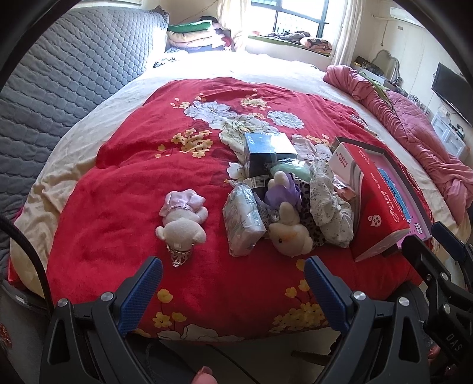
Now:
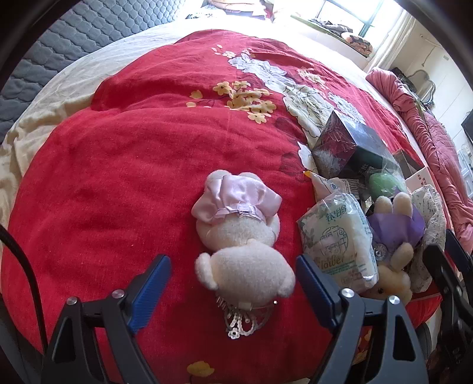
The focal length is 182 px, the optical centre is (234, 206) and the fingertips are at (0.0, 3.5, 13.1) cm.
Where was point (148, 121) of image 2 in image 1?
[133, 172]
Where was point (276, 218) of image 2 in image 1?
[204, 210]
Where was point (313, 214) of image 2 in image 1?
[226, 203]
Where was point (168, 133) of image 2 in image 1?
[145, 177]
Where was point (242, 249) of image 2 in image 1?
[175, 221]
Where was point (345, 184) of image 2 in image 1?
[251, 180]
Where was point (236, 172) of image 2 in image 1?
[182, 190]
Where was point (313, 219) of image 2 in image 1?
[225, 206]
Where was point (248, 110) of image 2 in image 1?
[194, 150]
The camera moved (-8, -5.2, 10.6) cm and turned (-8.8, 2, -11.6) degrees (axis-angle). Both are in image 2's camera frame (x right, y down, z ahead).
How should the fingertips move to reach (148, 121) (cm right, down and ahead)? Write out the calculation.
Same point in image 1: (133, 172)
Lens distortion: too large to triangulate
Depth ≈ 14.8 cm
Right of the camera ≈ -8.4 cm
Down from the camera ≈ -8.3 cm
From the fingertips = (right, down, depth) - fingertips = (-8.4, -8.3, 14.8) - (0.0, 3.5, 13.1) = (-8.4, -11.8, 1.7) cm
If I closed now, would that point be between the fingertips? no
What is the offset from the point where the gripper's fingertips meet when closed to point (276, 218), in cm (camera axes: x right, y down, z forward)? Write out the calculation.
Same point in image 1: (204, 210)
Lens distortion: small
Without the rotation = (204, 210) rotated by (8.8, -2, 11.6) degrees = (200, 175)
Shift in x = 200 - 276 = -76 px
Pixels from centre = 200 - 234 = -34 px
Depth = (focal length · move right - pixels from centre · move ahead) / shift = (182 · (-8) - (-34) · 10.6) / (-76) = (-1456 - (-360.4)) / (-76) = -1095.6 / (-76) = 14.4 cm
Right of the camera = (x - centre x) · depth / focal length = (276 - 234) · 14.4 / 182 = 3.3 cm
Down from the camera = (y - centre y) · depth / focal length = (218 - 206) · 14.4 / 182 = 0.9 cm
From the fingertips = (right, down, depth) - fingertips = (3.3, 0.9, 14.4) - (0.0, 3.5, 13.1) = (3.3, -2.6, 1.3) cm
If I closed now, would that point be between the fingertips? no
